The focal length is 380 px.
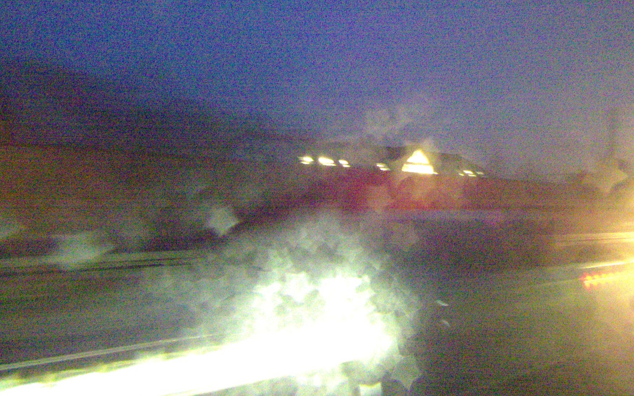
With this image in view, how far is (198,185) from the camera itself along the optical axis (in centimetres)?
642

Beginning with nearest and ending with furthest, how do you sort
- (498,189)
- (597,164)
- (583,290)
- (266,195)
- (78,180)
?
(583,290) < (78,180) < (266,195) < (498,189) < (597,164)

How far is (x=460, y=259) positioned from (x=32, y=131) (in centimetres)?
574

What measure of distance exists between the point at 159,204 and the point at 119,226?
0.64 m

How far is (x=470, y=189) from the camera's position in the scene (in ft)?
30.9

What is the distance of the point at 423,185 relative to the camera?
8662 millimetres

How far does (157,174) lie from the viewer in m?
6.16

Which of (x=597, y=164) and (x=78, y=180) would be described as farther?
(x=597, y=164)

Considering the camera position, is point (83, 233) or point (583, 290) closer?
point (583, 290)

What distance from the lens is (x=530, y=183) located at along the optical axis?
34.8 ft

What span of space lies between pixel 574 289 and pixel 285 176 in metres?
4.97

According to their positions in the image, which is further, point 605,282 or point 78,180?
point 78,180

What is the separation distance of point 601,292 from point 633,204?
12245 mm

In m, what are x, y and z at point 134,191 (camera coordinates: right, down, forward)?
(-2.79, -0.09, 6.02)

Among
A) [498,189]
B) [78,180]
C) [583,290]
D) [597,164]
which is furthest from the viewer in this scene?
[597,164]

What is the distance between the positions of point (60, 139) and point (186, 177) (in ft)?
5.67

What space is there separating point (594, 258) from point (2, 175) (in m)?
7.06

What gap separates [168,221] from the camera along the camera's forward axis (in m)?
6.20

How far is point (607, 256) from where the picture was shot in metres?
3.47

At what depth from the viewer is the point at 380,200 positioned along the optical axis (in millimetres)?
8117

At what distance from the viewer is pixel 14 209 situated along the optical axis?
211 inches

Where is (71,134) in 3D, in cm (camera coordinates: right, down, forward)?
(-347, -86, 562)

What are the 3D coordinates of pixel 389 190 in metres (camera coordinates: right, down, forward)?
(1.61, -0.16, 8.26)
